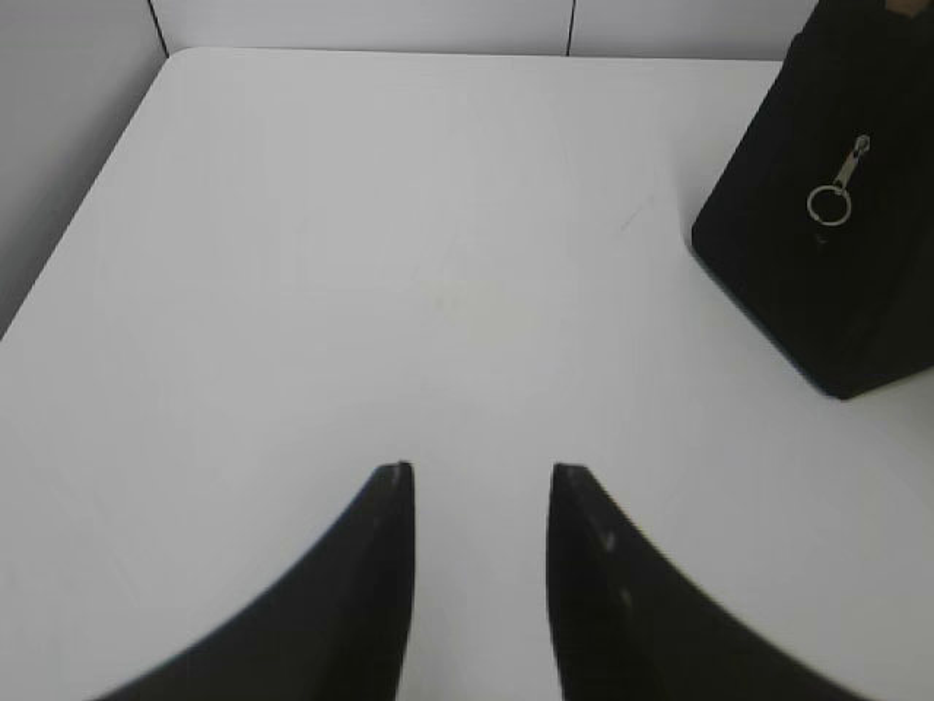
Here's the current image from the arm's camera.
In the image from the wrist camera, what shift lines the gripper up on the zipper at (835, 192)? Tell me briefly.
Roughly 20.3 centimetres right and 0.0 centimetres up.
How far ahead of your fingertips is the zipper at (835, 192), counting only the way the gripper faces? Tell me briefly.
That'd be 31.0 centimetres.
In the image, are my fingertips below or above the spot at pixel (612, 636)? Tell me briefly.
In the image, the fingertips are above the spot at pixel (612, 636).
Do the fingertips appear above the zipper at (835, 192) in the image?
No.
